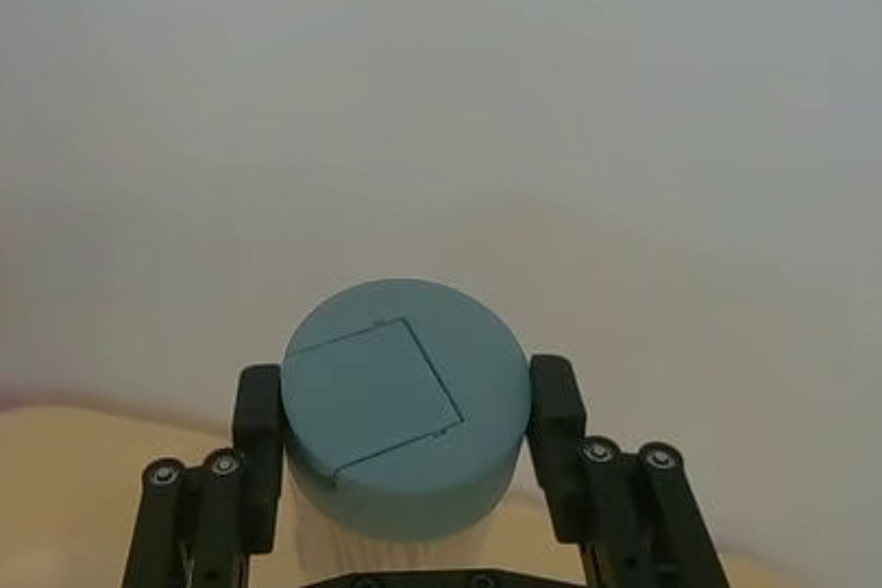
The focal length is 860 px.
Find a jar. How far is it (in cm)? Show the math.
Position in the image: (401, 412)
Edge pixels: (406, 279), (406, 541)
Size in pixels = 541 - 279 = 262 px
Physical size ≈ 5.2 cm
Depth = focal length * physical size / size in pixels = 860 * 5.2 / 262 = 17.1 cm
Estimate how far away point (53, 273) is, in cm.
32.5
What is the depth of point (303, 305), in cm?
31.2
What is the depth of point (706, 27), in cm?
23.1
